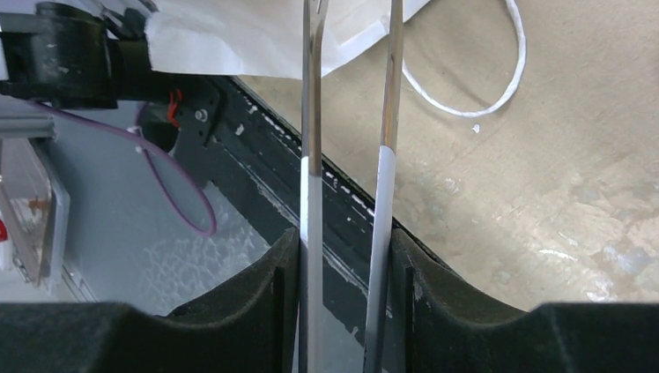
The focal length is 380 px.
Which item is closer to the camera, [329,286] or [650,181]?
[650,181]

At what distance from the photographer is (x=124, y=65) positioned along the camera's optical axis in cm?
38.7

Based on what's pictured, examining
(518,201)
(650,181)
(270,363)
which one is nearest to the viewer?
(270,363)

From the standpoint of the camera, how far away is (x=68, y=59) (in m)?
0.335

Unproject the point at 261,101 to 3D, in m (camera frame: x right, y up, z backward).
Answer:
(-0.069, 0.085, -0.392)

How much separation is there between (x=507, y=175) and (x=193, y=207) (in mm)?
356

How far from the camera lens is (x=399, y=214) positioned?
0.310 metres

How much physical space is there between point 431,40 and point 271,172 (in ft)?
0.641

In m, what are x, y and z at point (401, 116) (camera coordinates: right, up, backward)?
(0.056, 0.054, -0.295)

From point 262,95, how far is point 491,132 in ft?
0.723

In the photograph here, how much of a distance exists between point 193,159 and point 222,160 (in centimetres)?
5.1

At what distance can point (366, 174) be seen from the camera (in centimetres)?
32.3

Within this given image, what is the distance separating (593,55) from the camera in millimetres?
215

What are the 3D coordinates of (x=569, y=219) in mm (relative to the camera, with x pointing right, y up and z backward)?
(156, -21, -236)

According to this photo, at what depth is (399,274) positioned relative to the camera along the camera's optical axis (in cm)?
10.2

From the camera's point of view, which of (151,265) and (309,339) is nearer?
(309,339)

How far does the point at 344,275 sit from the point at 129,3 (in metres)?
0.425

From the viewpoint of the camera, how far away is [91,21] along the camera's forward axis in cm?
35.9

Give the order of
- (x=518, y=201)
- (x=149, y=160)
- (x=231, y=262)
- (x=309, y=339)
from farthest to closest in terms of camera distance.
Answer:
(x=149, y=160) > (x=231, y=262) > (x=518, y=201) > (x=309, y=339)

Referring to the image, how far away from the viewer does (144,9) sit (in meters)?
0.467

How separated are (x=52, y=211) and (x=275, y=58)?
0.568m

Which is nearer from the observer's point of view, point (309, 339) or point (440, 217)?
point (309, 339)

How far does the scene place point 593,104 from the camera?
0.219 meters
